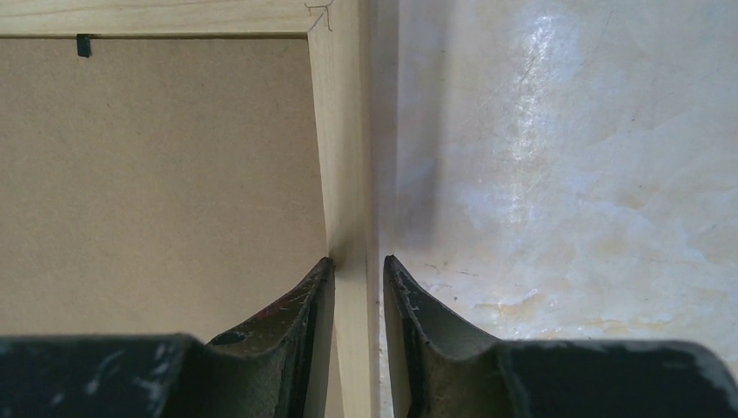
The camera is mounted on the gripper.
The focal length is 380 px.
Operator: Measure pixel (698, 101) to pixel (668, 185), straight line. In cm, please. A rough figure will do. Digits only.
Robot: 3
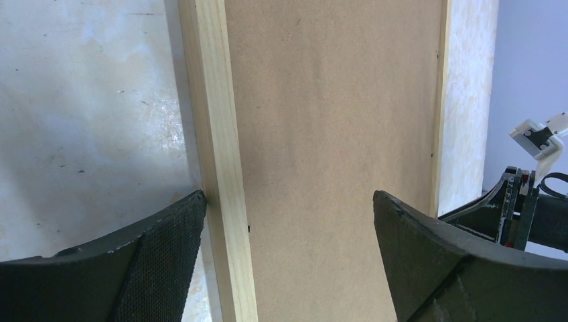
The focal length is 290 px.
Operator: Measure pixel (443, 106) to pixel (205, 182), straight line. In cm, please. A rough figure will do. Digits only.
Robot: 36
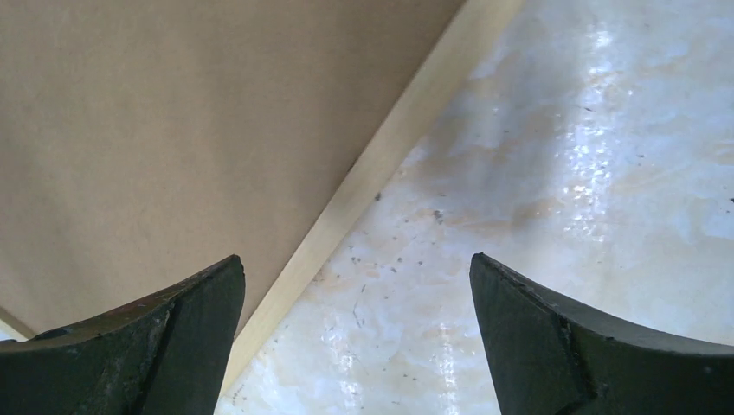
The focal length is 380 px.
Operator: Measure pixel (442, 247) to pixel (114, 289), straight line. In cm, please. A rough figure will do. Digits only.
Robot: 24
